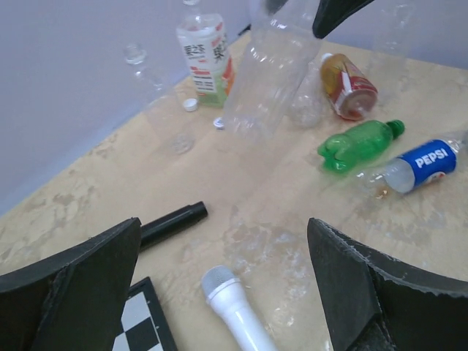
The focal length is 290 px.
Operator: Along the gripper's pointing axis, does a displacement of 3 in leave the fingertips short of the plane level with the black microphone seen at column 159, row 229?
a: No b: Yes
Robot: b
Operator: Which side of the black microphone seen at column 159, row 229 are the jaws on in the picture, left or right?
a: right b: left
Robot: a
Operator: How should the black microphone seen at column 159, row 229 be displaced, using the camera's left/right, up/down and forward/back directions, so that it sits where the white microphone seen at column 223, row 290 is?
a: right: 4.0 in, then up: 2.2 in, then back: 3.6 in b: left: 4.0 in, then down: 2.2 in, then back: 3.6 in c: right: 4.0 in, then down: 2.2 in, then back: 3.6 in d: left: 4.0 in, then up: 2.2 in, then back: 3.6 in
Robot: c
